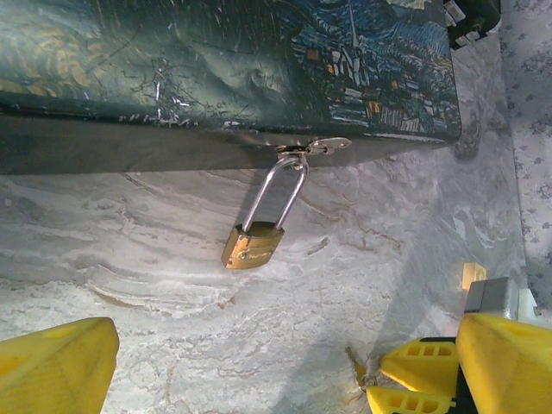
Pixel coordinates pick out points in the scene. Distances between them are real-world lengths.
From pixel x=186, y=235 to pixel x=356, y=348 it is 16.2 cm.
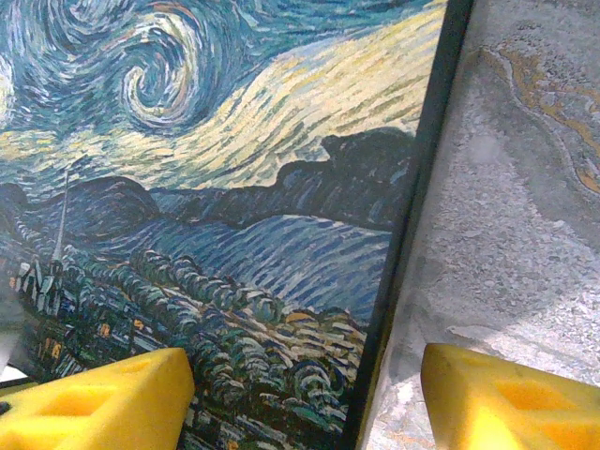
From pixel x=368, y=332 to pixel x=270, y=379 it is 2.7 cm.
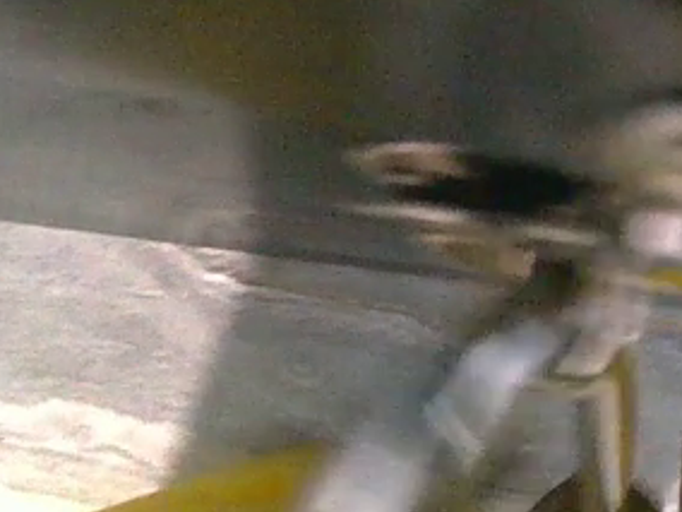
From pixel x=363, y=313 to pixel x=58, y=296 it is 3.0 cm.
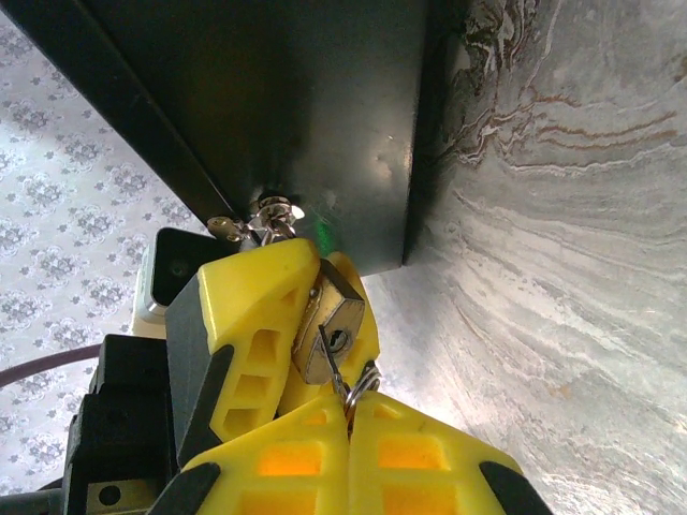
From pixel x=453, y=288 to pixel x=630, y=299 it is 10.3 cm.
